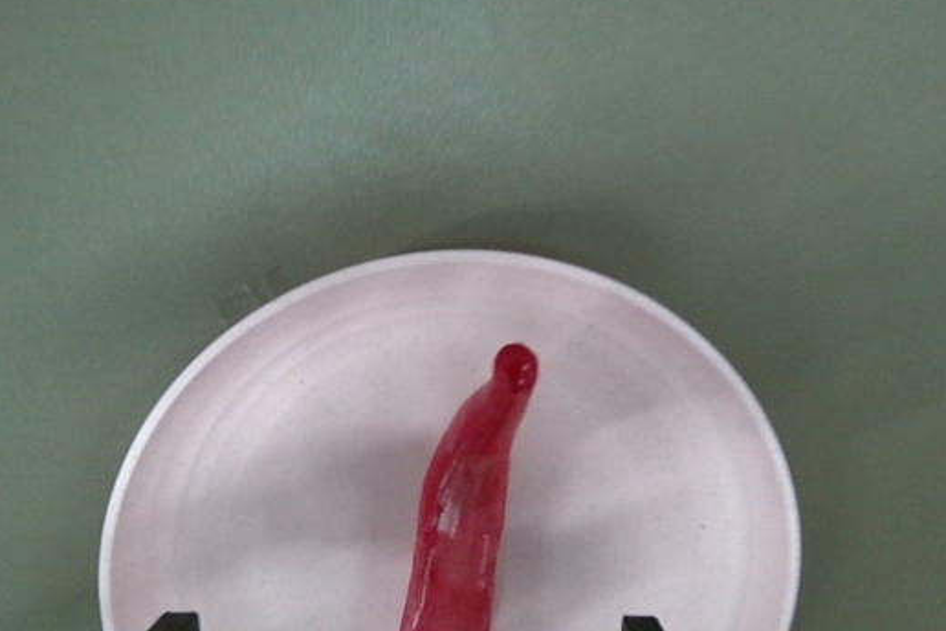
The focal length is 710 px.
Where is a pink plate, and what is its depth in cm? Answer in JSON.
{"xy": [263, 510], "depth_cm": 21.0}
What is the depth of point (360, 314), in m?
0.193
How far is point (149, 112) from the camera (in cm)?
18.6
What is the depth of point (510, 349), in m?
0.196
